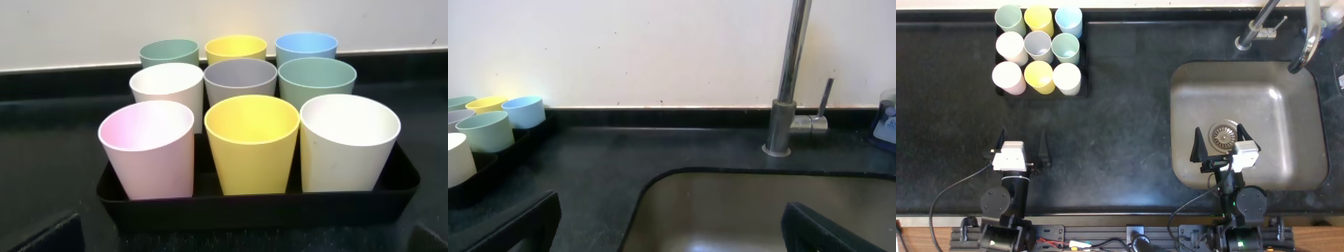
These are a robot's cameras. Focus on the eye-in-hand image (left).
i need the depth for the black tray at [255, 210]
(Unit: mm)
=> 268 millimetres
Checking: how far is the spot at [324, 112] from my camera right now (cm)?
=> 29 centimetres
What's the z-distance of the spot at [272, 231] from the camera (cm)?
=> 28 centimetres
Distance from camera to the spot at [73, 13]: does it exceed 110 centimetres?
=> Nope
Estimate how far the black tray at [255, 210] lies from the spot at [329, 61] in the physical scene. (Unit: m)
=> 0.18 metres
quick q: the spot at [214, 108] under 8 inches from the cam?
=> Nope
